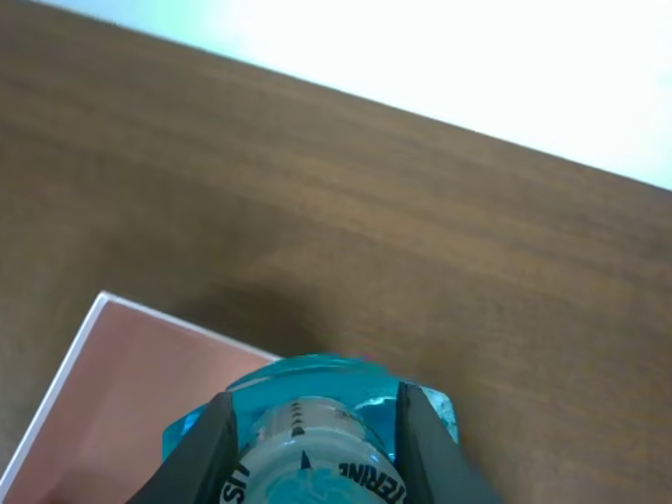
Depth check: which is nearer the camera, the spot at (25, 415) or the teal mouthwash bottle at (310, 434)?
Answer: The teal mouthwash bottle at (310, 434).
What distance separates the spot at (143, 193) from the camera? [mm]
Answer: 410 mm.
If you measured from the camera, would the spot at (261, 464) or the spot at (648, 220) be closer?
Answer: The spot at (261, 464).
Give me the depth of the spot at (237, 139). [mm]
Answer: 445 mm.
